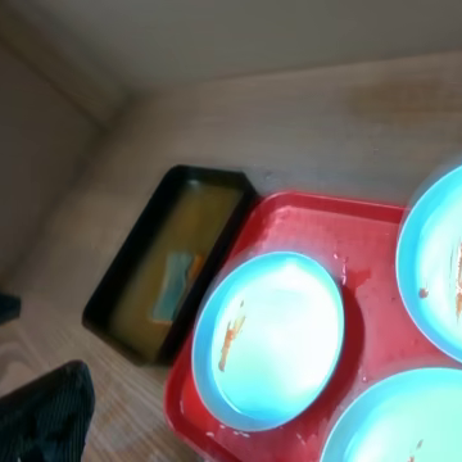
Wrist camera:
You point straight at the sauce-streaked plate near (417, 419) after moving 10cm to the right and 20cm down.
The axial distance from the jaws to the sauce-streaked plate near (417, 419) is 16cm.
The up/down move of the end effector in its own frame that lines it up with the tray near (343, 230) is 12cm down.
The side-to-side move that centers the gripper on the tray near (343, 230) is 5cm to the right.
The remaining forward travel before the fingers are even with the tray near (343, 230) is 34cm.
